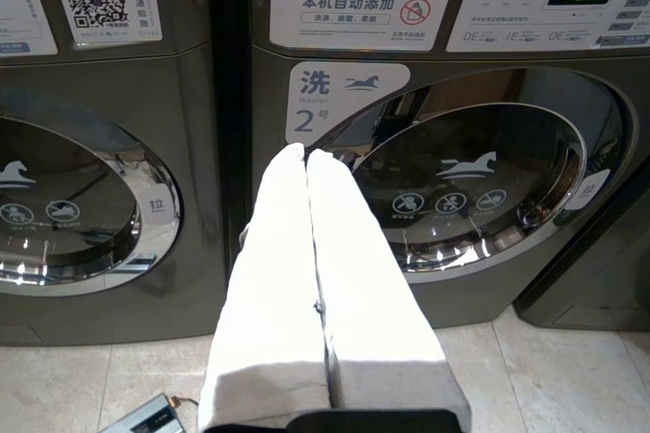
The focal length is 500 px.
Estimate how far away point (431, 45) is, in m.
0.577
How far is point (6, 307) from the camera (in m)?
1.046
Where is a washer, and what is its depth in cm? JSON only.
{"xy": [488, 56], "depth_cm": 59.3}
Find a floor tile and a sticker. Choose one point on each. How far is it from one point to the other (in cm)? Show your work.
Floor tile: pixel (588, 413), depth ~ 117.3 cm
Sticker: pixel (348, 5), depth ~ 53.5 cm
Gap in the image plane ~ 99.6 cm
Depth gap = 117.3 - 53.5 = 63.8 cm
Total distance = sqrt(gap in the image plane**2 + depth gap**2) = sqrt(99.6**2 + 63.8**2) = 118.3 cm
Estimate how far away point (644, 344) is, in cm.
128.2
